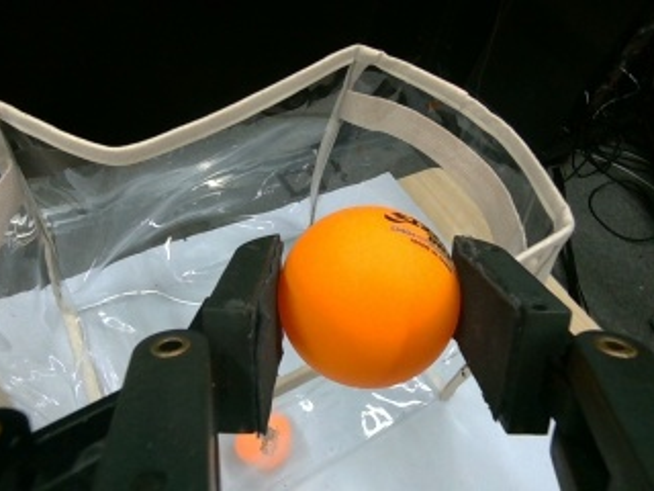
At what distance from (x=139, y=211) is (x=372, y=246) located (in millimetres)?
257

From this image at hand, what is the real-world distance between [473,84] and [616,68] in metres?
0.56

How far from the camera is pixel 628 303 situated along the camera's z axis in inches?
50.01

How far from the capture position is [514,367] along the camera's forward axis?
0.228 feet

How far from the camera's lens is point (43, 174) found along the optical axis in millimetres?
243

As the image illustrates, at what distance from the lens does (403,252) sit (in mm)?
77

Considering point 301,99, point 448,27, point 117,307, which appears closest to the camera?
point 301,99

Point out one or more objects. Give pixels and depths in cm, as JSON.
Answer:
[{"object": "orange ball", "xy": [368, 297], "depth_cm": 7.5}]

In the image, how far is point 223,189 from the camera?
33.4 cm

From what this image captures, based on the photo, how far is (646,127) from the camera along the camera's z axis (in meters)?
1.59

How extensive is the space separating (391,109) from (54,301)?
12.24 inches

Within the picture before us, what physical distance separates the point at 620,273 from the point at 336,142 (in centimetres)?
133.7

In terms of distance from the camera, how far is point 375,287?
0.07 m

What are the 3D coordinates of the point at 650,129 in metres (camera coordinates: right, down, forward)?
(1.167, -0.416, 1.580)

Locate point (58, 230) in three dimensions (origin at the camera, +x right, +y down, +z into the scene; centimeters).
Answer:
(-17.2, -1.0, 28.4)

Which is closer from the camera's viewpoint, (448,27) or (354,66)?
(354,66)

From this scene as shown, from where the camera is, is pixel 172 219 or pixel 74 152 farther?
pixel 172 219

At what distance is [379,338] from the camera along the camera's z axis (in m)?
0.08
